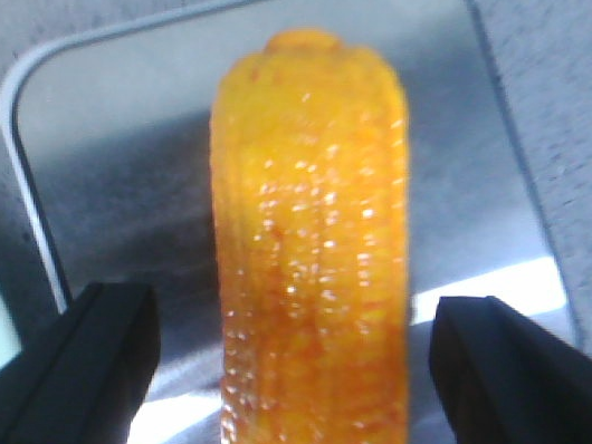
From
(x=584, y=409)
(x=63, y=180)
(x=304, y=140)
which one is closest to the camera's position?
(x=584, y=409)

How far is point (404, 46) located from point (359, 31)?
0.016 meters

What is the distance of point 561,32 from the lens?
0.215m

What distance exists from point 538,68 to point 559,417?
16.9 centimetres

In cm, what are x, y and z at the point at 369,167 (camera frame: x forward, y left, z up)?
(11.9, -1.6, 1.2)

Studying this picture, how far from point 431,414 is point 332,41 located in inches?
4.44

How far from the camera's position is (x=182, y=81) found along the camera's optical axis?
166 millimetres

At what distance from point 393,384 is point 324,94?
6.5 cm

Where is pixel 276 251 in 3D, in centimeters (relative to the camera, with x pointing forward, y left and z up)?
(11.5, 0.4, -0.6)

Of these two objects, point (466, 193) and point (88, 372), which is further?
point (466, 193)

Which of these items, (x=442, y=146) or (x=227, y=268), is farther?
(x=442, y=146)

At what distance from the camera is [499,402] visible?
81 mm

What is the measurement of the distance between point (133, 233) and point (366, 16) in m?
0.102

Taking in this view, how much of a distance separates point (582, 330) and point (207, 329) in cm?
13.8

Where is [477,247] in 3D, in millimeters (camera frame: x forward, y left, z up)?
(175, -58, -8)

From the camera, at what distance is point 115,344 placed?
0.090 meters

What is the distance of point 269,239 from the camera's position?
0.377 ft

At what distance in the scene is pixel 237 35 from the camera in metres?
0.172

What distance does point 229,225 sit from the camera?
12.0 cm

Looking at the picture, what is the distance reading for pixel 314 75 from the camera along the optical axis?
0.391 ft

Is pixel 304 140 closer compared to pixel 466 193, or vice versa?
pixel 304 140

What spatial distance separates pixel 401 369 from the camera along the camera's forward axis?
0.403ft

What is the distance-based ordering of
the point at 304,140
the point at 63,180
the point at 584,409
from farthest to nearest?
the point at 63,180 > the point at 304,140 > the point at 584,409
